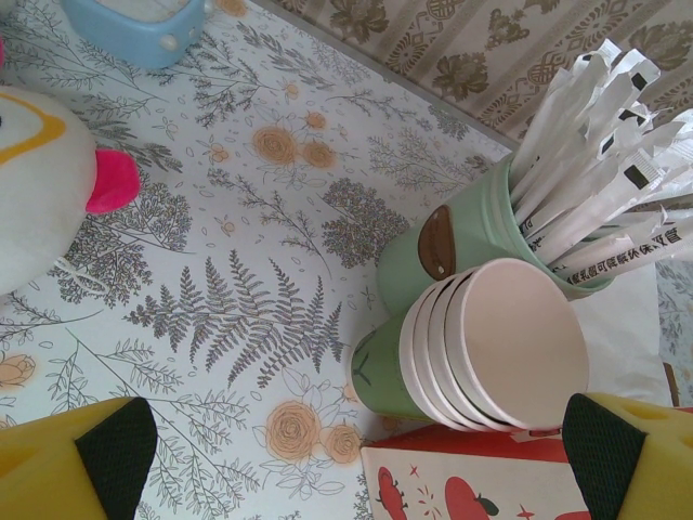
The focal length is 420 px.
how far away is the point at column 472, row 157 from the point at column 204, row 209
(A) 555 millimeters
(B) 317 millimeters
B

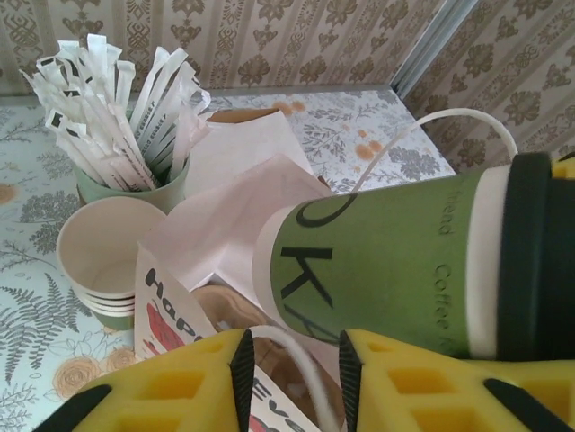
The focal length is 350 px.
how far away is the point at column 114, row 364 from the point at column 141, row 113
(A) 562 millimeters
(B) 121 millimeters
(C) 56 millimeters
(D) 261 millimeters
D

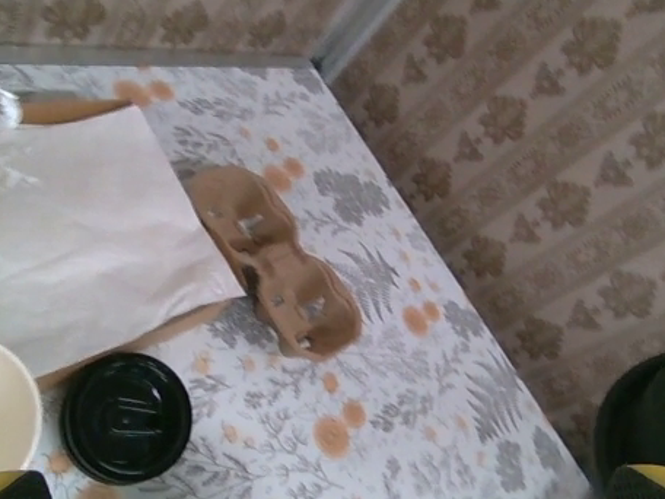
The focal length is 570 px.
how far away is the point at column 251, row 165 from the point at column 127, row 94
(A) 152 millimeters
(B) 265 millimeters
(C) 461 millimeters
A

